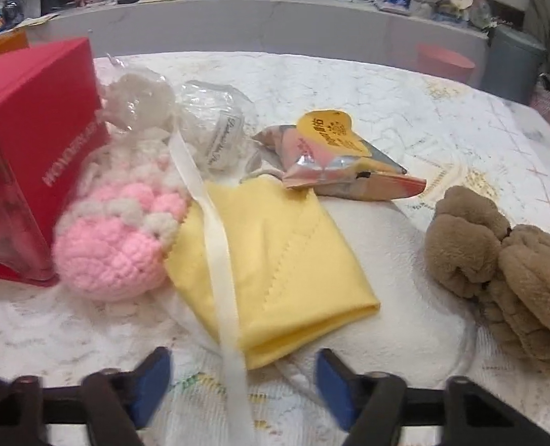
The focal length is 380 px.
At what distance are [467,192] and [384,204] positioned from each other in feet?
0.188

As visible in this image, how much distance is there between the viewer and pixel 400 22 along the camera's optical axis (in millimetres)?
1400

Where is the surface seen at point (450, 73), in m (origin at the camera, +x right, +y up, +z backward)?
(0.628, 0.545, -1.182)

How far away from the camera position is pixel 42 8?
1.584 metres

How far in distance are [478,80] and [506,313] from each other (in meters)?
1.711

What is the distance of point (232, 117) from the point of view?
24.3cm

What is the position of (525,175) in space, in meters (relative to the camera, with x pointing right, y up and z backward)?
(0.259, 0.056, -0.330)

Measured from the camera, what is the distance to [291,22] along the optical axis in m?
1.458

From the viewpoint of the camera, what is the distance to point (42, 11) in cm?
158.7

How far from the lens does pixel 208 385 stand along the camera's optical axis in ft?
0.552

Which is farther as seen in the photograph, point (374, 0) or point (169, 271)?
point (374, 0)

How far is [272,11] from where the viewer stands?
4.698 feet

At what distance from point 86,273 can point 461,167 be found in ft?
1.043

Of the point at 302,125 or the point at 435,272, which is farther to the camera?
the point at 302,125

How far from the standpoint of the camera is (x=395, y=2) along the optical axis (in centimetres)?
151.9

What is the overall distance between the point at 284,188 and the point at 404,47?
5.183ft

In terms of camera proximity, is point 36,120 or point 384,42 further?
point 384,42
